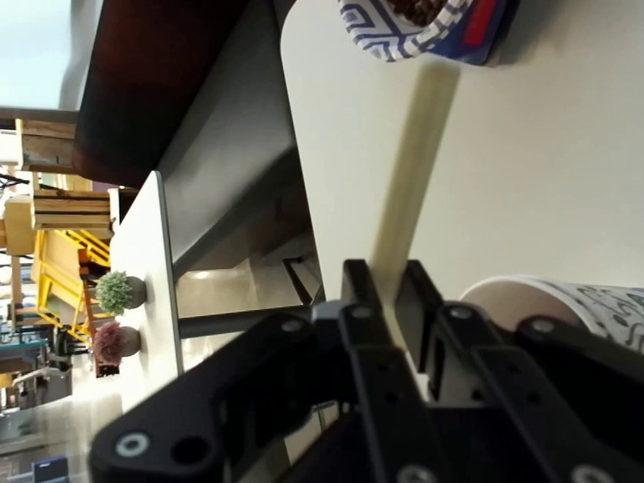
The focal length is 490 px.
How far does pixel (268, 119) lie from the point of view of this shot? (Unit: cm) Number only.
121.5

How far does pixel (512, 96) lie from the point of view of this shot? (Unit: cm) Number only.
36.9

Given pixel (407, 347) and pixel (113, 440), return the one closer to the camera.
pixel (113, 440)

Compare the depth of pixel (265, 244) and pixel (278, 108); which is closer to the camera?
pixel (278, 108)

